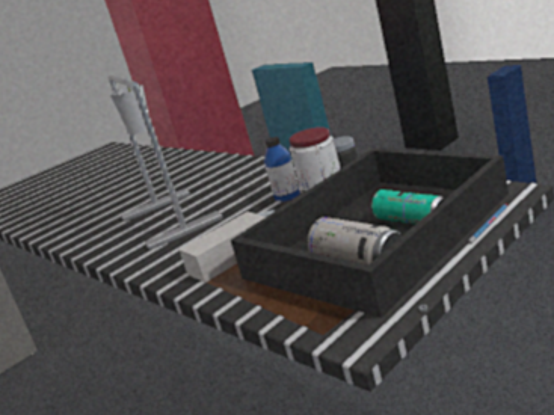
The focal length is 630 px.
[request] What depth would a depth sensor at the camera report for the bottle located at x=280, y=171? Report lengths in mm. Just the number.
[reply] 1334
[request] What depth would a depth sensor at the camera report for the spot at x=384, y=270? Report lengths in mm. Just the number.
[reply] 870
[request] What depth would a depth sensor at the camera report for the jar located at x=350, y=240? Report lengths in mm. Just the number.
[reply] 966
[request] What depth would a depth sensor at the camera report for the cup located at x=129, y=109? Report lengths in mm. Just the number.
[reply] 1312
